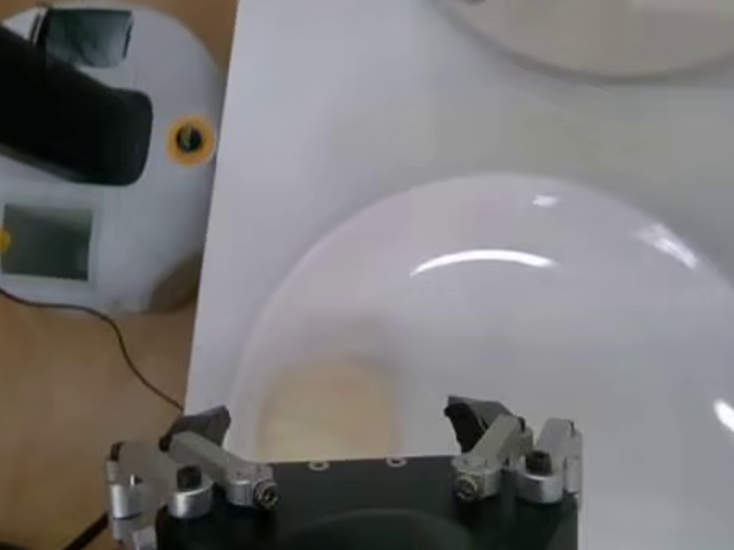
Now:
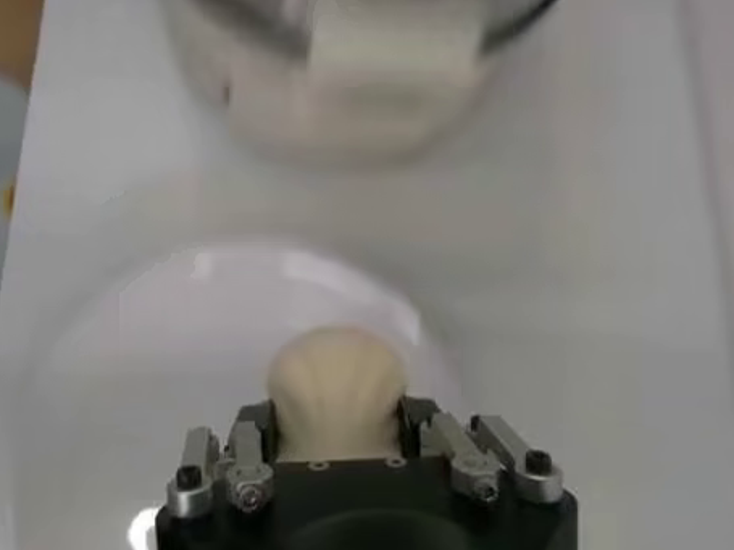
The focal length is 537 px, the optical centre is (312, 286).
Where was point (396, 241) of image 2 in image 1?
[691, 180]
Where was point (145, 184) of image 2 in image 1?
[370, 106]
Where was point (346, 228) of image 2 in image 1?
[622, 162]
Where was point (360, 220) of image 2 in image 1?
[642, 152]
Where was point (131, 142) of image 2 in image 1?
[353, 55]
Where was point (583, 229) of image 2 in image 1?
out of view
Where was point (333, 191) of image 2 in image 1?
[605, 114]
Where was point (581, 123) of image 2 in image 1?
out of view
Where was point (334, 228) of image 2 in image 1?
[607, 162]
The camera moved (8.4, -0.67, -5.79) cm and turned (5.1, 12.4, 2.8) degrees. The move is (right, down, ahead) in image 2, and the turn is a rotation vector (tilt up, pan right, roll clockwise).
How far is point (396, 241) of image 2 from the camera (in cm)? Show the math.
In image 1: (691, 180)
Lens distortion: small
With the camera's turn undone = (691, 180) rotated by (-5.1, -12.4, -2.8) degrees = (531, 225)
Shift in x = 531 - 396 = 135 px
Pixels from centre = 531 - 312 = 219 px
Depth = (focal length × move right - pixels from centre × move ahead) / shift = (537 × 8.4 - 219 × (-5.79)) / 135 = (4510.8 - (-1268.01)) / 135 = 5778.81 / 135 = 42.8 cm
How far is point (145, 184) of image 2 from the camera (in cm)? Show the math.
In image 1: (370, 106)
Lens distortion: small
With the camera's turn undone = (370, 106) rotated by (-5.1, -12.4, -2.8) degrees = (246, 158)
Shift in x = 246 - 145 = 101 px
Pixels from centre = 246 - 312 = -66 px
Depth = (focal length × move right - pixels from centre × move ahead) / shift = (537 × 8.4 - (-66) × (-5.79)) / 101 = (4510.8 - 382.14) / 101 = 4128.66 / 101 = 40.9 cm
